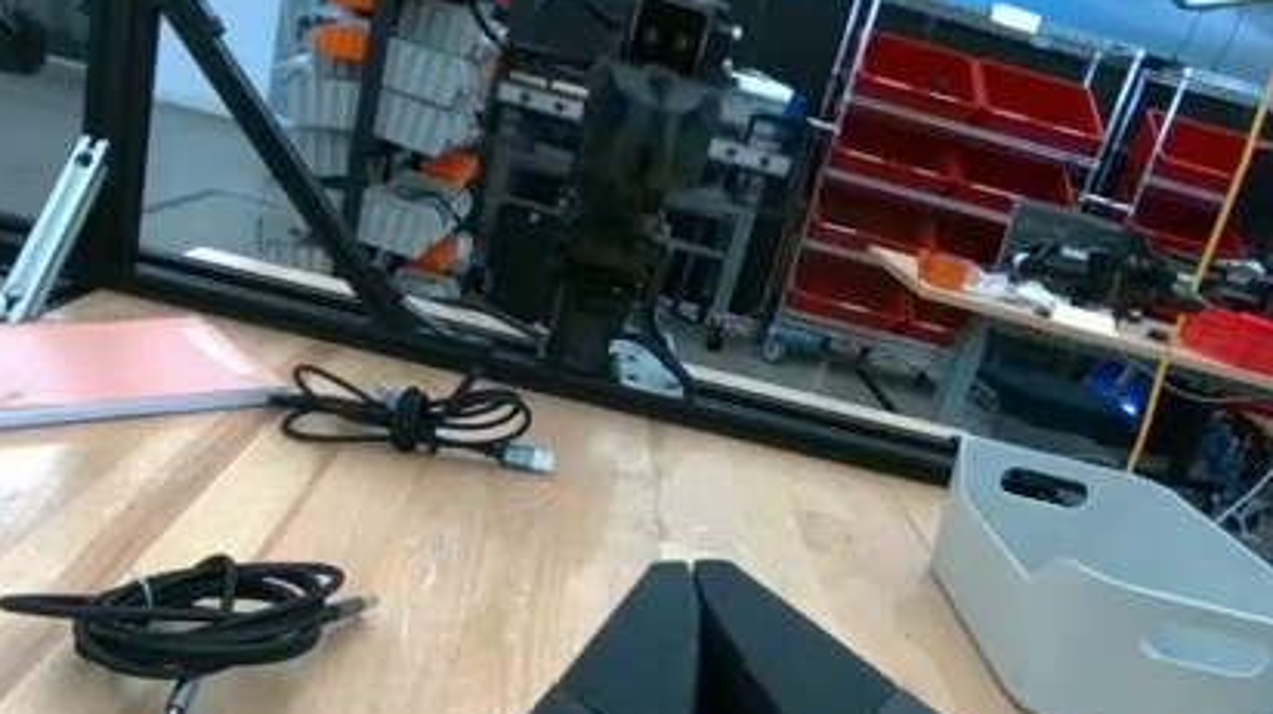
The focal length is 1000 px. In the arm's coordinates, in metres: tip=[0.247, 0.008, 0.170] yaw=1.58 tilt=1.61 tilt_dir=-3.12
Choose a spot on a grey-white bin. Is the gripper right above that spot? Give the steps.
Grey-white bin: at (1144, 629)
Spot straight below the gripper: below the picture
Offset right in the picture ≈ 0.265 m
Offset up in the picture ≈ 0.291 m
Picture right, in the arm's axes = (cos(yaw), sin(yaw)) = (cos(1.58), sin(1.58)) = (-0.009, 1.000)
Picture up, in the arm's axes = (-sin(yaw), cos(yaw)) = (-1.000, -0.009)
Move = offset right × picture right + offset up × picture up = 0.265 × (-0.009, 1.000) + 0.291 × (-1.000, -0.009) = (-0.293, 0.262) m
Target = tip + move = (0.247, 0.008) + (-0.293, 0.262) = (-0.046, 0.270) m
Distance to move = √((-0.293)² + 0.262²) = 0.393 m
Lined up (within 0.02 m)? 0.393 ≥ 0.02, so no
